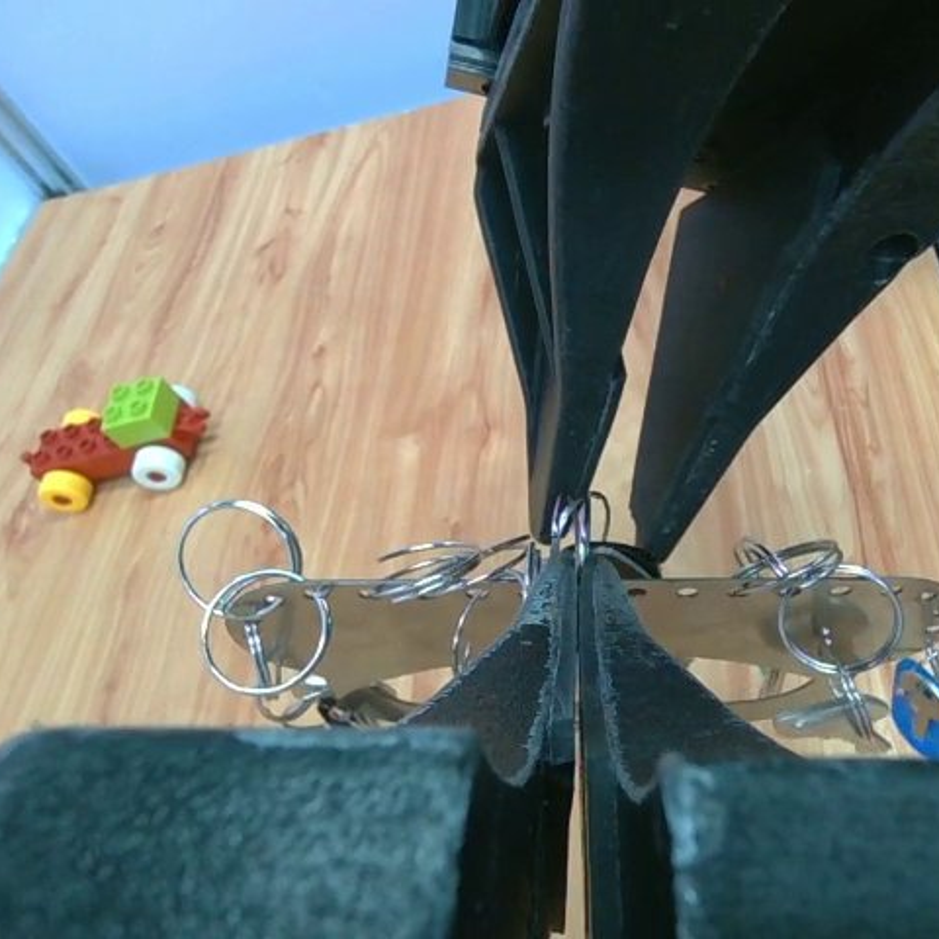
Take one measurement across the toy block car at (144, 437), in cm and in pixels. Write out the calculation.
Real size ≈ 11.0 cm
Edge pixels: (32, 472), (208, 418)
Apparent size = √((208 − 32)² + (472 − 418)²) = 184 px
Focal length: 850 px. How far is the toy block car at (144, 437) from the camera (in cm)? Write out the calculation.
Distance = focal length × real size ÷ apparent size = 850 × 11.0 ÷ 184 = 50.8 cm
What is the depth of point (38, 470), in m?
0.500
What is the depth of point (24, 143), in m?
0.760
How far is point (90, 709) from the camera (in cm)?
42.4
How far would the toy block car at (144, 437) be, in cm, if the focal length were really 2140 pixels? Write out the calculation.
Distance = focal length × real size ÷ apparent size = 2140 × 11.0 ÷ 184 = 127.9 cm
